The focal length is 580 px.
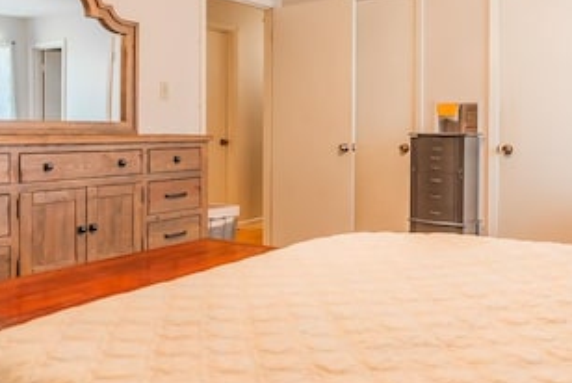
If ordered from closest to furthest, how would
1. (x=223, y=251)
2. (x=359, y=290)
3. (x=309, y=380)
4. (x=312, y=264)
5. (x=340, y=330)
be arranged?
1. (x=309, y=380)
2. (x=340, y=330)
3. (x=359, y=290)
4. (x=312, y=264)
5. (x=223, y=251)

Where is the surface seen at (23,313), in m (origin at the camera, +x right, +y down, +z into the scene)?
(-0.65, 0.30, 1.52)

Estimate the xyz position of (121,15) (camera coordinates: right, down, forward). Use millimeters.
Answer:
(-956, -1031, 3370)

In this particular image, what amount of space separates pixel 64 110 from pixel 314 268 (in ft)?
6.95

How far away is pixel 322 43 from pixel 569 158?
185cm

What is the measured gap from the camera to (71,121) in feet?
10.2

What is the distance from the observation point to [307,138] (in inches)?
170

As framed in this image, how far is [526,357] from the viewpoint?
916 mm

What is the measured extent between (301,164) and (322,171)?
0.63 ft

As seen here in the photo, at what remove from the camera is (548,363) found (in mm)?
895

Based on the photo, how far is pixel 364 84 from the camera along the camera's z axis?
4.08 m

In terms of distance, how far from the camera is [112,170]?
286 cm

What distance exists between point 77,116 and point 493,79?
247 centimetres

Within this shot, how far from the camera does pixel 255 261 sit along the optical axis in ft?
5.15

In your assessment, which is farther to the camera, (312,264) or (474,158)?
(474,158)

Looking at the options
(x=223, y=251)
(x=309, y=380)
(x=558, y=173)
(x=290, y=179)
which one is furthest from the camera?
(x=290, y=179)

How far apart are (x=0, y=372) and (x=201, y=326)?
0.32 m

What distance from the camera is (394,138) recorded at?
3978mm

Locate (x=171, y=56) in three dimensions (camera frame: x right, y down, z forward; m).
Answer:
(-0.72, -0.86, 3.66)

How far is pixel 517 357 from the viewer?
917 mm

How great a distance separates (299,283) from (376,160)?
9.23ft

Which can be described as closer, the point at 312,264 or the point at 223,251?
the point at 312,264
